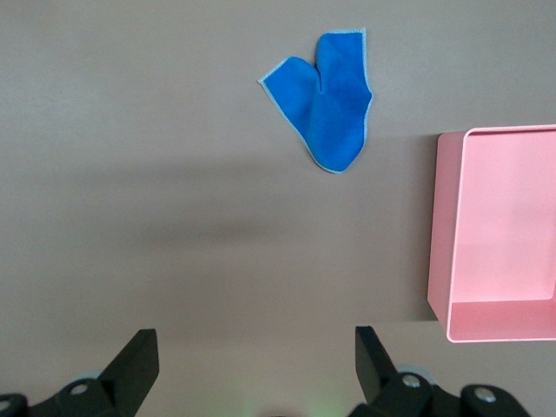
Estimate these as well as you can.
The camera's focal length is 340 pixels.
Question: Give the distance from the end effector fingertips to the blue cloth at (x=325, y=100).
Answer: around 0.431 m

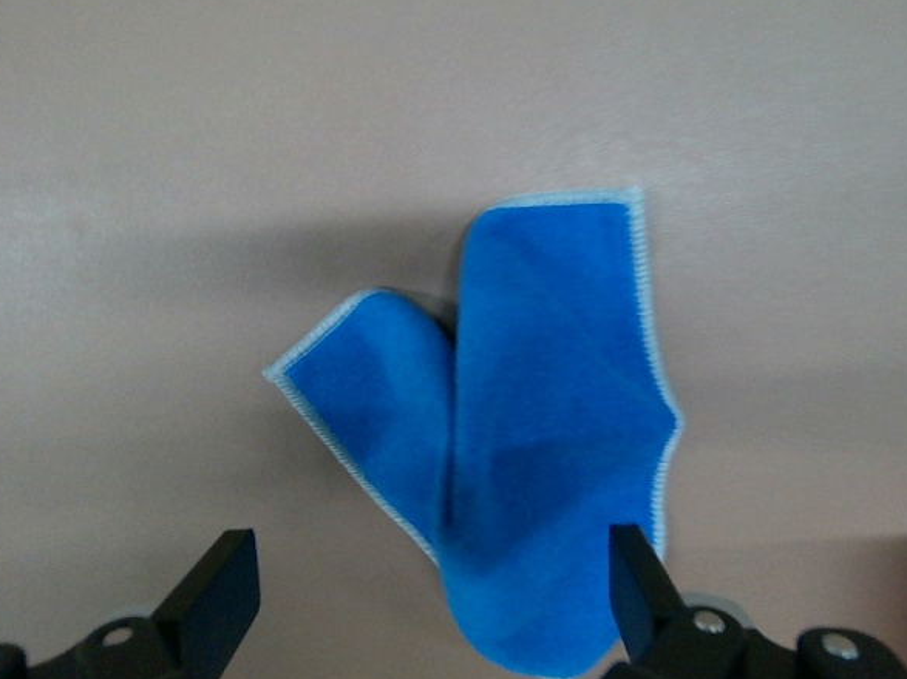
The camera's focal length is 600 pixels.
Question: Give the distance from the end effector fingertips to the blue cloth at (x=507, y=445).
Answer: around 0.087 m

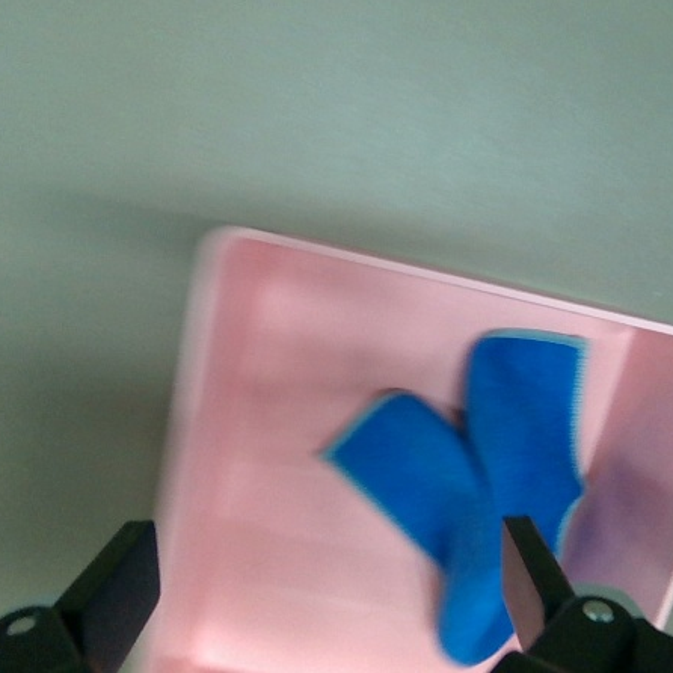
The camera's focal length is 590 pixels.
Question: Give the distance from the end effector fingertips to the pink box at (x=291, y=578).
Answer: around 0.244 m

